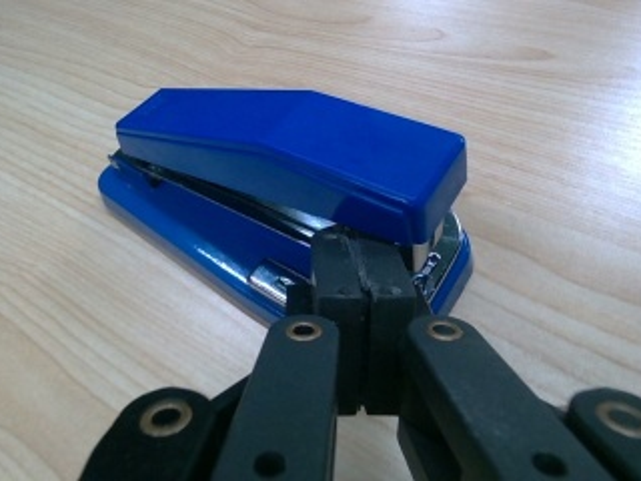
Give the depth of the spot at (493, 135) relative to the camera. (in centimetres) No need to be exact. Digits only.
17
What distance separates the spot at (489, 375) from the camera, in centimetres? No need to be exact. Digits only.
6
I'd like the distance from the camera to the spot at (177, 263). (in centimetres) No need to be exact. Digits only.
15
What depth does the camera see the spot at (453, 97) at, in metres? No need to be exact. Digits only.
0.19
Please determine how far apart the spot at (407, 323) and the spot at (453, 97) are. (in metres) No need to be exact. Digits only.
0.14
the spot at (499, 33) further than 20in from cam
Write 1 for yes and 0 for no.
0
